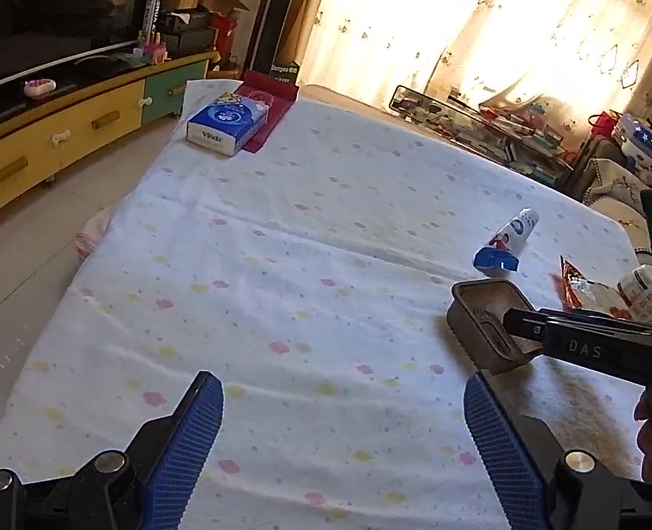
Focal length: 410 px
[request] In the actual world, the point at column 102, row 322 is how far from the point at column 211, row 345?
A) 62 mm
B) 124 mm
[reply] A)
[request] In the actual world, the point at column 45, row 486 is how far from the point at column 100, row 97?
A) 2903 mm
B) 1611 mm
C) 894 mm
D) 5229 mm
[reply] B)
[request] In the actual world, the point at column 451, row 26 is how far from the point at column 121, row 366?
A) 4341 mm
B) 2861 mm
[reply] B)
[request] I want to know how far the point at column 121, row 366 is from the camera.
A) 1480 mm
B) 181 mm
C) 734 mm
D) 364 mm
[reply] B)
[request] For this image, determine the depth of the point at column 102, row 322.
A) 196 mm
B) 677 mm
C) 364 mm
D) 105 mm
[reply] A)
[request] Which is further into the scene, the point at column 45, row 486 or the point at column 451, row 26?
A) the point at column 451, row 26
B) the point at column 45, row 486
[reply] A)
